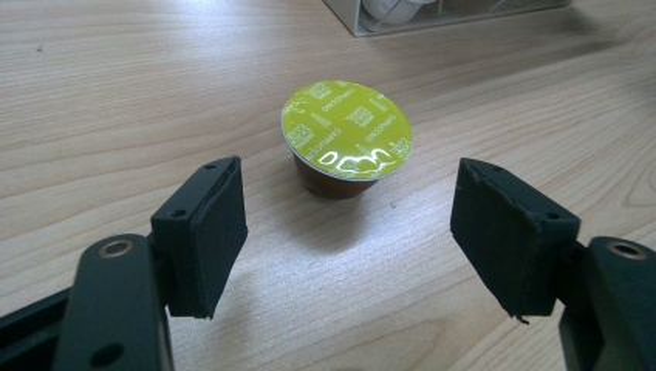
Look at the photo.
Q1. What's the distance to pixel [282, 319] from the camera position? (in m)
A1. 0.125 m

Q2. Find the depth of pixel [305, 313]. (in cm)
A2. 12.8 cm

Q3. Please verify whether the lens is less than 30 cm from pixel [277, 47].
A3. yes

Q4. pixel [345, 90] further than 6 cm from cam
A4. yes

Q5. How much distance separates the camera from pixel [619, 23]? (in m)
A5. 0.329 m

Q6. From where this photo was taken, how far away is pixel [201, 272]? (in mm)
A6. 74 mm

